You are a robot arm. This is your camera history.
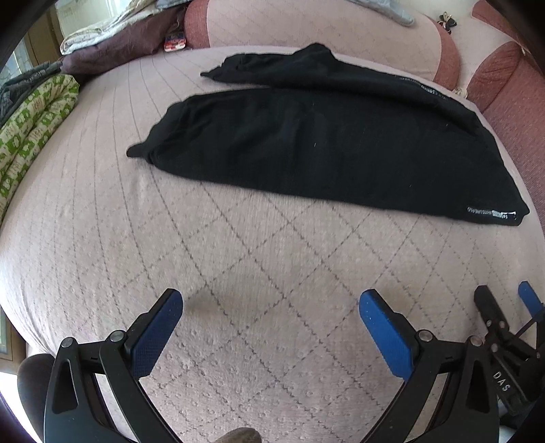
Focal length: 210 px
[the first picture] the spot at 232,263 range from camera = 12.7 cm
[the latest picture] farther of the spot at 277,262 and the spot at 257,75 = the spot at 257,75
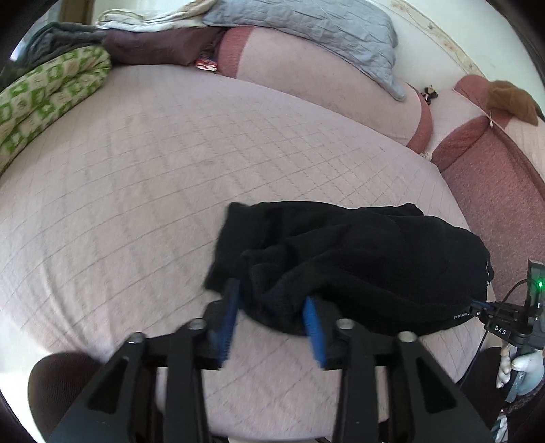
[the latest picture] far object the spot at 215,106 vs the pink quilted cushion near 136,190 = the spot at 215,106
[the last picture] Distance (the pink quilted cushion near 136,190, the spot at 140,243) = 6.6 cm
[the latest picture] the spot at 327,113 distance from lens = 47.7 cm
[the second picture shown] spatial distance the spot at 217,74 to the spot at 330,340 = 64.5 cm
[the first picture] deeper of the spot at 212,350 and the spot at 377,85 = the spot at 377,85
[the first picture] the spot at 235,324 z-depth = 11.0 cm
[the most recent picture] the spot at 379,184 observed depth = 34.3 cm
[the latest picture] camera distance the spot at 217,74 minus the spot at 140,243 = 30.9 cm
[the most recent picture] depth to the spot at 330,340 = 7.1 cm
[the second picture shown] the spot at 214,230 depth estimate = 18.8 cm
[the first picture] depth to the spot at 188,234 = 13.6 cm
